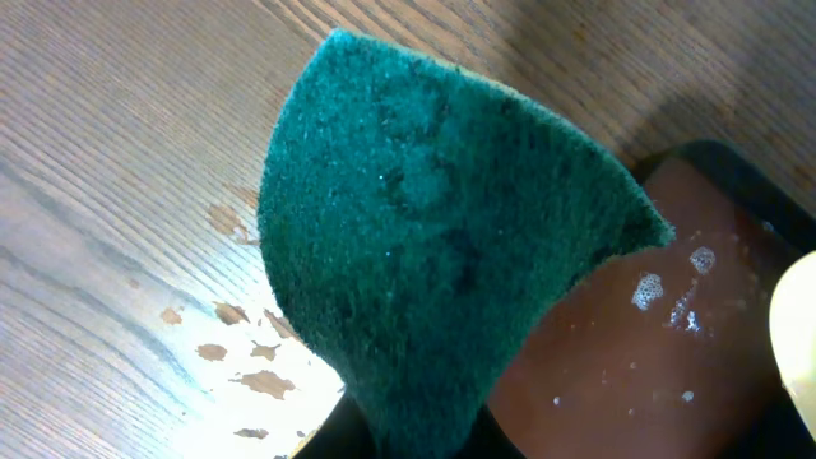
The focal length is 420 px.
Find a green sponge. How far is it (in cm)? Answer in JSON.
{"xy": [449, 204], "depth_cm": 6.4}
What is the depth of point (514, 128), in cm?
6.4
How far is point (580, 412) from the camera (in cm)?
28.3
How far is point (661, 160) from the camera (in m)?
0.25
